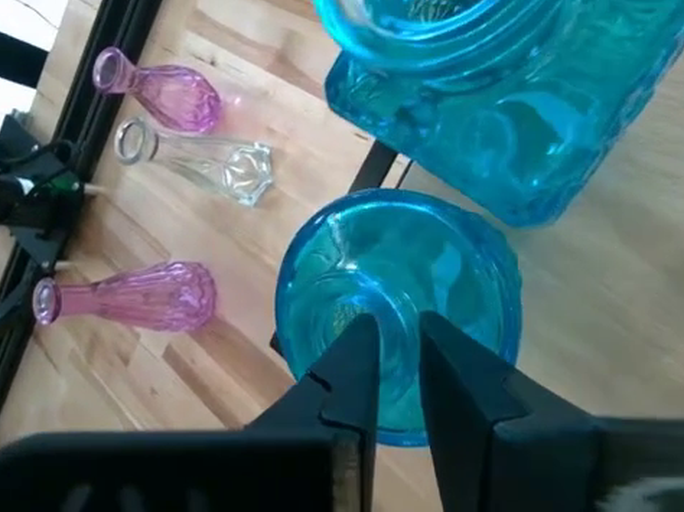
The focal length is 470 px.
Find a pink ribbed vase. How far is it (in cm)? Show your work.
Position in the image: (158, 297)
Endpoints: (33, 297), (215, 297)
Apparent span = 215 − 33 = 182 px
Actual span ≈ 15.0 cm
Depth = focal length × actual span / apparent span = 470 × 15.0 / 182 = 38.7 cm
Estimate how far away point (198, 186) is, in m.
0.478
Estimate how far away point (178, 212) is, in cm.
49.2
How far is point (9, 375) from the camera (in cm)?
62.6
